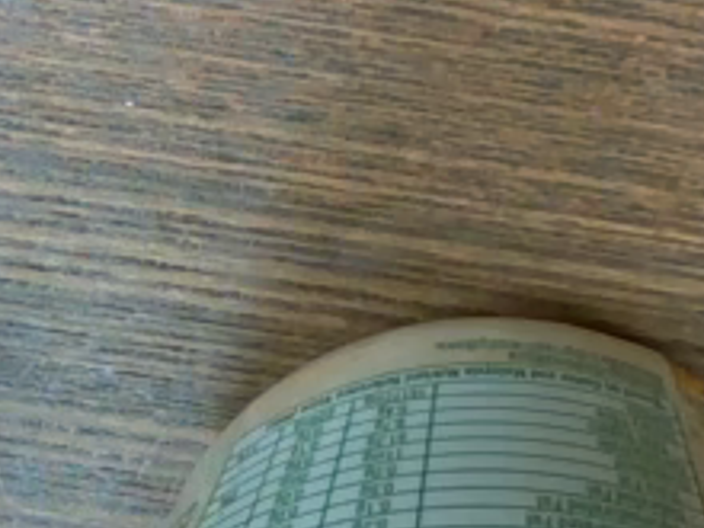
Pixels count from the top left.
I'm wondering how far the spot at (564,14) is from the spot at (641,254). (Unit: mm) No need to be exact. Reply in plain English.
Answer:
The estimated distance from the spot at (564,14) to the spot at (641,254) is 24 millimetres.
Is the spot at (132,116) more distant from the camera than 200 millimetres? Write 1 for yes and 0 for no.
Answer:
0
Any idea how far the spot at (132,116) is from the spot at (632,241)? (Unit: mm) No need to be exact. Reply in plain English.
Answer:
A straight line from the spot at (132,116) to the spot at (632,241) would be 47 millimetres long.
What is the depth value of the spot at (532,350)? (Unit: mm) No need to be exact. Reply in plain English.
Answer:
The distance from the camera to the spot at (532,350) is 91 millimetres.
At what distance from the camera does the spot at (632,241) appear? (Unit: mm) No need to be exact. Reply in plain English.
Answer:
In this image, the depth of the spot at (632,241) is roughly 95 millimetres.
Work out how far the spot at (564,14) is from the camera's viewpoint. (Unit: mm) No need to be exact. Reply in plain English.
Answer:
From where the picture was taken, the spot at (564,14) is about 88 millimetres away.
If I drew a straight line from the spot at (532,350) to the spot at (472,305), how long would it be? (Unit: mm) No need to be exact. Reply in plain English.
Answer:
The vector from the spot at (532,350) to the spot at (472,305) has a length of 11 millimetres.
